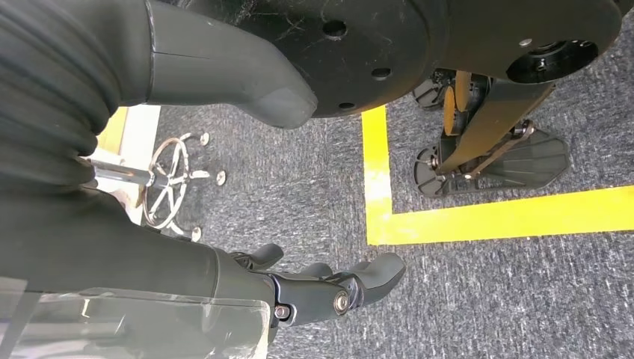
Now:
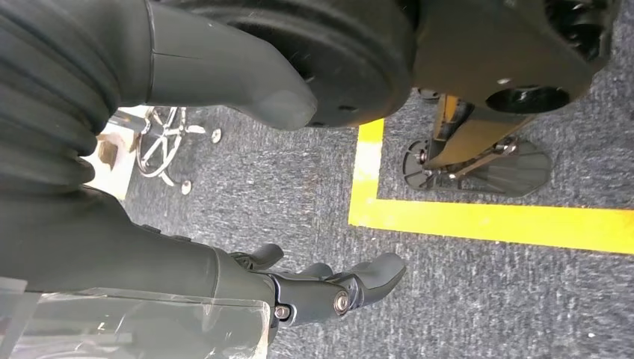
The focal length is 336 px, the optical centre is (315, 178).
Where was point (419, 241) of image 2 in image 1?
[445, 250]
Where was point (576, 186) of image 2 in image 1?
[599, 166]
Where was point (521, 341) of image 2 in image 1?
[579, 342]
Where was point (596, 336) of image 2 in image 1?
out of view
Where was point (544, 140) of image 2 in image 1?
[554, 126]
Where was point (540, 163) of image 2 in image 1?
[556, 149]
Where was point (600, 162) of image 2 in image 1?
[619, 138]
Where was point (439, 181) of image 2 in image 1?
[454, 185]
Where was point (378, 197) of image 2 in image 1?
[394, 211]
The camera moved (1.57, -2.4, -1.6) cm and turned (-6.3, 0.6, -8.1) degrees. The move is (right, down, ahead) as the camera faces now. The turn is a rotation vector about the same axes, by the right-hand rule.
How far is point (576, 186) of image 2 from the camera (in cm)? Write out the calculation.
In image 1: (599, 166)
Lens distortion: small
Without the rotation = (599, 166) rotated by (6.3, -0.6, 8.1) degrees = (595, 169)
Shift in x = 595 - 576 = 19 px
Pixels from centre = 595 - 315 = 280 px
Depth = (focal length * move right - pixels from centre * move ahead) / shift = (336 * 1.57 - 280 * (-1.6)) / 19 = (527.52 - (-448)) / 19 = 975.52 / 19 = 51.3 cm
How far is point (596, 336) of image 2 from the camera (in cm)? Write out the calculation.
In image 1: out of view, so can't triangulate
Depth by eye ~ 45.7 cm
